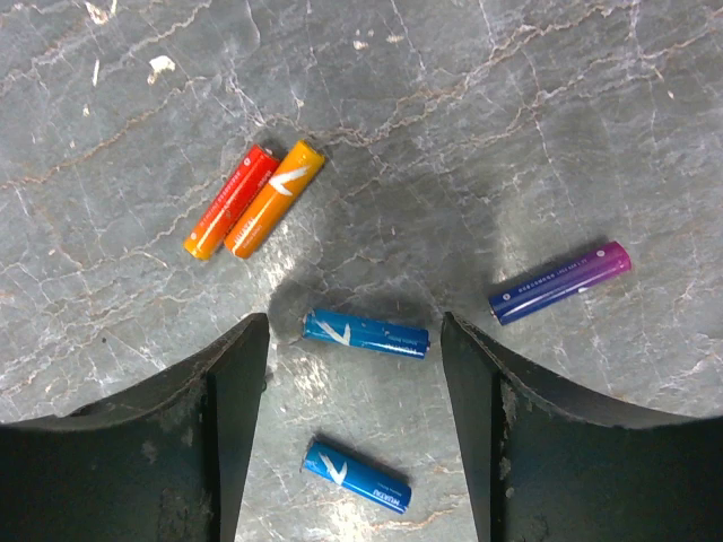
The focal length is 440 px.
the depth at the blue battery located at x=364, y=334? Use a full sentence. The distance from the camera to the blue battery located at x=364, y=334 is 147 millimetres.
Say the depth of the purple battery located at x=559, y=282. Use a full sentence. Looking through the camera, the purple battery located at x=559, y=282 is about 137 millimetres away.
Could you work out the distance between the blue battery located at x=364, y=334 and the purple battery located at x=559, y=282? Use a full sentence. The 3D distance between the blue battery located at x=364, y=334 and the purple battery located at x=559, y=282 comes to 64 millimetres.
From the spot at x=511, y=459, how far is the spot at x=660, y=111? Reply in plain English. Straight-line distance, the spot at x=511, y=459 to the spot at x=660, y=111: 112 millimetres.
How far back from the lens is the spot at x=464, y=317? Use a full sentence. The photo places the spot at x=464, y=317 at a depth of 151 millimetres.
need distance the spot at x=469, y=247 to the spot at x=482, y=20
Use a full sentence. distance from the spot at x=469, y=247 to the spot at x=482, y=20 is roughly 68 millimetres
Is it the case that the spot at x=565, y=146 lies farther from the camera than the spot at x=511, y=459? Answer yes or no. Yes
